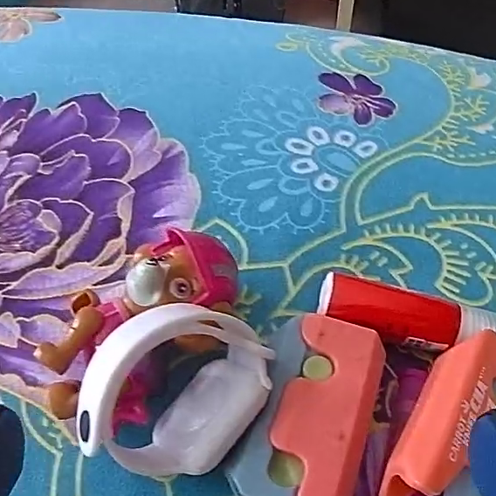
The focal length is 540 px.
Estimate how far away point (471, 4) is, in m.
1.04
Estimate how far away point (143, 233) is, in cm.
23.1
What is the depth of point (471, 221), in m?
0.23
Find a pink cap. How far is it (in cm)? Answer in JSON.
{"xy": [215, 264], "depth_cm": 18.1}
